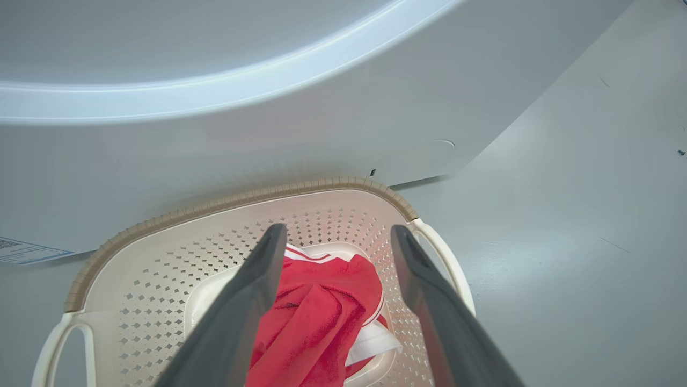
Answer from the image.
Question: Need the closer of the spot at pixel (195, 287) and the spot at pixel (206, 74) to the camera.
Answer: The spot at pixel (206, 74).

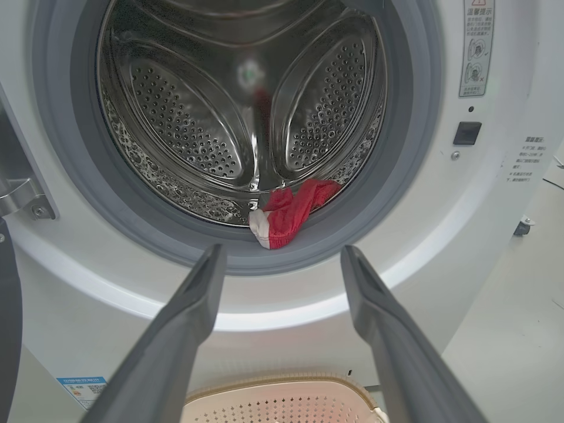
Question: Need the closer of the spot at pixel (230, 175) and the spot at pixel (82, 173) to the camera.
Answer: The spot at pixel (82, 173).

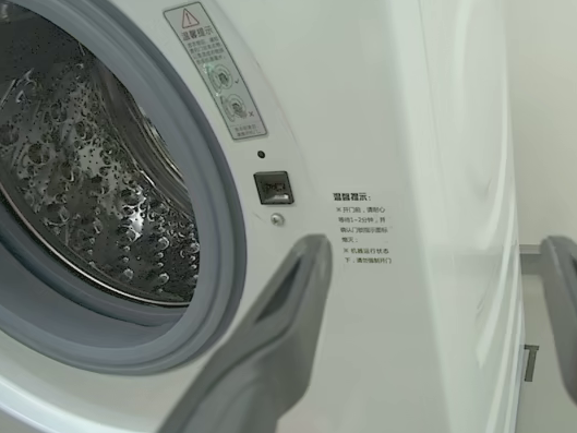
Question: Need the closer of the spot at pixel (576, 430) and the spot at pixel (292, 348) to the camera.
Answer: The spot at pixel (292, 348).

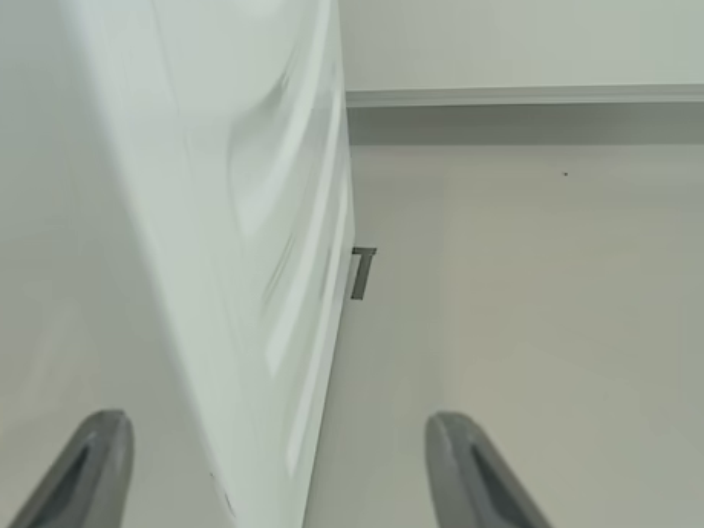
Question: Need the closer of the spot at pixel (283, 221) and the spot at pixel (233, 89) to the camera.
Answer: The spot at pixel (233, 89).

